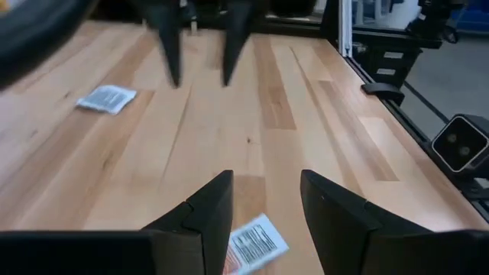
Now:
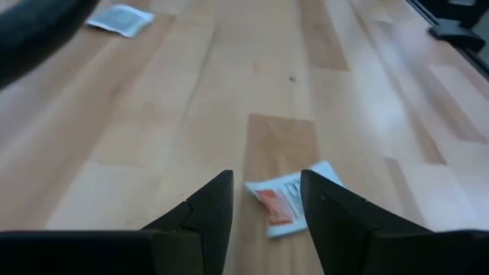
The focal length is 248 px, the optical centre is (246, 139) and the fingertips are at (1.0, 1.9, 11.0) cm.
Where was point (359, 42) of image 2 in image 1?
[305, 102]
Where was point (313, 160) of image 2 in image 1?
[262, 209]
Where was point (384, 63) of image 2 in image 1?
[324, 118]
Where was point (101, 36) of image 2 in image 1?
[92, 115]
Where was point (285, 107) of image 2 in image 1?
[242, 166]
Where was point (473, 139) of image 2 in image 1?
[389, 180]
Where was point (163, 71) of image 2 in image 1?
[145, 142]
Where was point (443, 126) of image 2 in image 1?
[367, 170]
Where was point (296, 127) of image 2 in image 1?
[250, 183]
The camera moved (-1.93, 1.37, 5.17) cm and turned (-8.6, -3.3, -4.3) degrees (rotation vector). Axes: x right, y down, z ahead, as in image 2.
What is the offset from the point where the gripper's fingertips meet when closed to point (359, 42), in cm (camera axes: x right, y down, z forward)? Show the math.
Same point in image 1: (305, 102)
Lens distortion: small
Corrected for the turn = (305, 102) rotated by (8.6, 3.3, 4.3) degrees = (327, 67)
Disparity in x = 327 − 359 = -32 px
Pixels from centre = 327 − 246 = 81 px
Depth = (focal length × move right − pixels from centre × move ahead) ÷ disparity = (248 × (-1.93) − 81 × 5.17) ÷ (-32) = (-478.64 − 418.77) ÷ (-32) = -897.41 ÷ (-32) = 28.0 cm
Right of the camera ≈ 13.0 cm
Down from the camera ≈ -11.2 cm
Offset = (right, down, depth) − fingertips = (13.0, -11.2, 28.0) − (1.0, 1.9, 11.0) = (12.0, -13.1, 17.0) cm
Is that point where the fingertips would close? no
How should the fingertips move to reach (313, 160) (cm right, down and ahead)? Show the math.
Same point in image 1: (262, 209)
Lens distortion: small
Corrected for the turn = (262, 209) rotated by (8.6, 3.3, 4.3) degrees = (272, 172)
Disparity in x = 272 − 313 = -41 px
Pixels from centre = 272 − 246 = 26 px
Depth = (focal length × move right − pixels from centre × move ahead) ÷ disparity = (248 × (-1.93) − 26 × 5.17) ÷ (-41) = (-478.64 − 134.42) ÷ (-41) = -613.06 ÷ (-41) = 15.0 cm
Right of the camera = (x − centre x) × depth ÷ focal length = (313 − 246) × 15.0 ÷ 248 = 4.1 cm
Down from the camera = (y − centre y) × depth ÷ focal length = (160 − 139) × 15.0 ÷ 248 = 1.3 cm
Offset = (right, down, depth) − fingertips = (4.1, 1.3, 15.0) − (1.0, 1.9, 11.0) = (3.1, -0.6, 4.0) cm
Is that point where the fingertips would close? no
